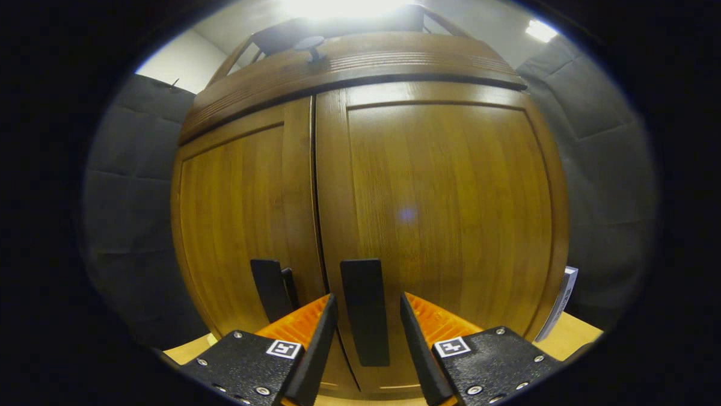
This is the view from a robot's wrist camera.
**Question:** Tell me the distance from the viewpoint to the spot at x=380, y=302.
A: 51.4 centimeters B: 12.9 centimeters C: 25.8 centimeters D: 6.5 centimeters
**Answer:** B: 12.9 centimeters

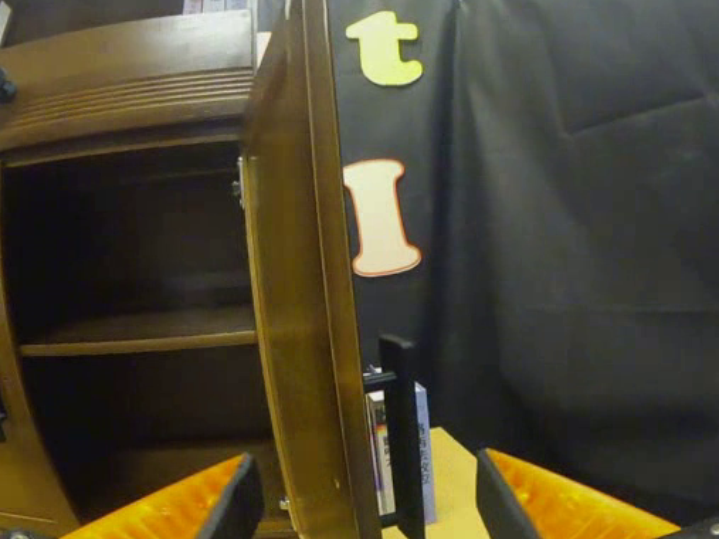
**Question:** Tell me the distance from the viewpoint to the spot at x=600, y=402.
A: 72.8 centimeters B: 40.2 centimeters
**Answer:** A: 72.8 centimeters

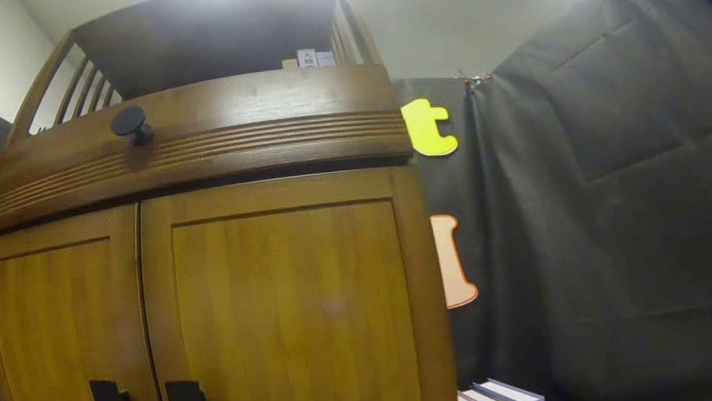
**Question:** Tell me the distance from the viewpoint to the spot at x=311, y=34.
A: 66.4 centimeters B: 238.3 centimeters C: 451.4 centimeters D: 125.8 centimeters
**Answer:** A: 66.4 centimeters

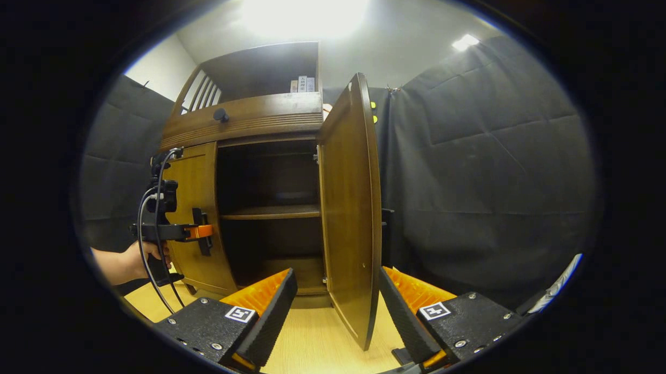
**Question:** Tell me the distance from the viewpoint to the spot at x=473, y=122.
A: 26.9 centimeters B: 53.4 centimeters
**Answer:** B: 53.4 centimeters

